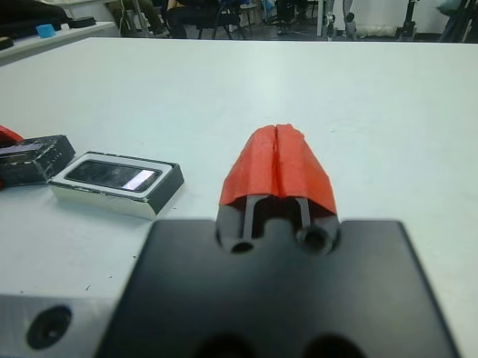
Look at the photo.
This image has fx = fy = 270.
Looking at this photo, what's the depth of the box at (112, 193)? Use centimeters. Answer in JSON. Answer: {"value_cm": 21.7}
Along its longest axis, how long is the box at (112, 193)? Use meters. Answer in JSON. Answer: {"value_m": 0.107}
